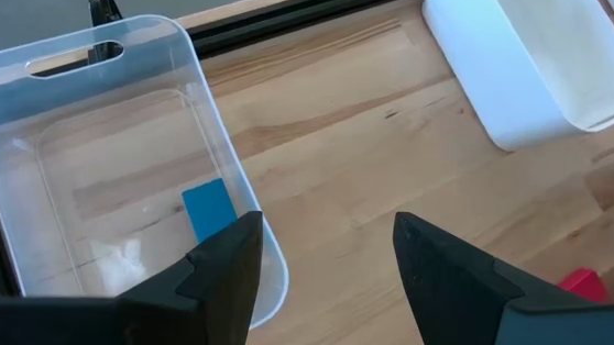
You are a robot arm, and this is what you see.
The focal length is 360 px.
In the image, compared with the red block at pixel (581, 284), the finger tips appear higher.
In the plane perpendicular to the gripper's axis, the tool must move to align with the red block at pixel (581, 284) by 226 mm right and 139 mm down.
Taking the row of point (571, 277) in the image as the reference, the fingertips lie above it.
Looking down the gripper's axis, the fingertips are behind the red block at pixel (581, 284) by 151 mm.
